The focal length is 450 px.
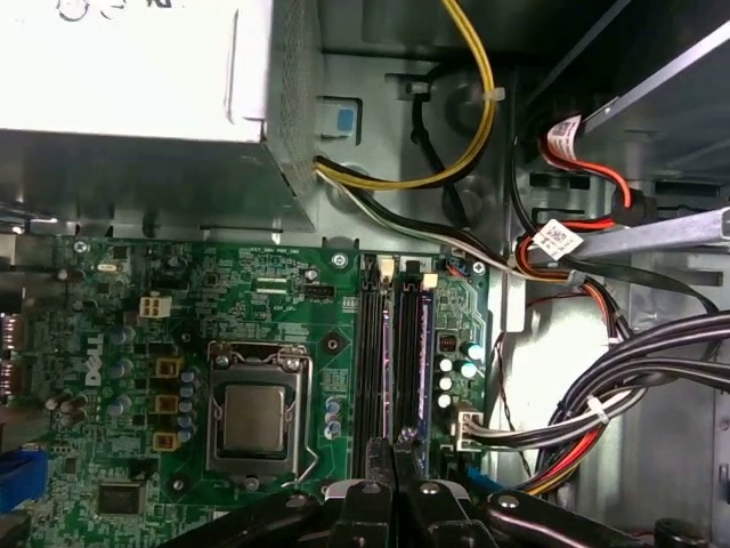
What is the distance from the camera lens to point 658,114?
15.9 centimetres

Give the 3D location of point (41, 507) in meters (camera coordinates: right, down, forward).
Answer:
(-0.163, 0.115, 0.227)

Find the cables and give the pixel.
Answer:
(639, 355)

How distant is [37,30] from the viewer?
0.302 ft

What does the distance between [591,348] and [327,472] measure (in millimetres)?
161

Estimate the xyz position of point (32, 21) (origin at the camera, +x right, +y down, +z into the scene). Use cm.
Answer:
(-6.8, -5.3, 9.2)

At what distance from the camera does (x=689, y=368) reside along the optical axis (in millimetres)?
164

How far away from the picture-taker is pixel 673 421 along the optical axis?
26.0cm

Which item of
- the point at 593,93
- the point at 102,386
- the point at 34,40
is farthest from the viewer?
the point at 102,386

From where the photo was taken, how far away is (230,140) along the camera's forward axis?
0.307 ft

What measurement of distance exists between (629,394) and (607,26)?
0.468 feet

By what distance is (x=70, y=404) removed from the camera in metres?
0.226

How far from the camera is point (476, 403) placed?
0.233 metres

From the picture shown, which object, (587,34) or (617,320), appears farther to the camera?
(617,320)

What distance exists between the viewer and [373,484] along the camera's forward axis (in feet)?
0.367

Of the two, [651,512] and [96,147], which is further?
[651,512]

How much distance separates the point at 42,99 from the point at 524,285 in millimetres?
219

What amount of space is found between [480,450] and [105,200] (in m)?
0.194
